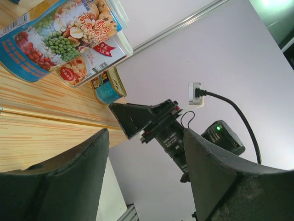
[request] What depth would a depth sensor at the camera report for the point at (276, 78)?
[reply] 78.8 cm.
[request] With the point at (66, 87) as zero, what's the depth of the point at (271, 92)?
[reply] 49.1 cm.
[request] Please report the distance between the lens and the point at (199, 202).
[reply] 10.6 cm.
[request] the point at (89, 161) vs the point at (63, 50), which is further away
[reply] The point at (63, 50).
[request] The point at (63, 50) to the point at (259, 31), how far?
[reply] 93.4 cm.
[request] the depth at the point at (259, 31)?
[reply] 83.1 cm.
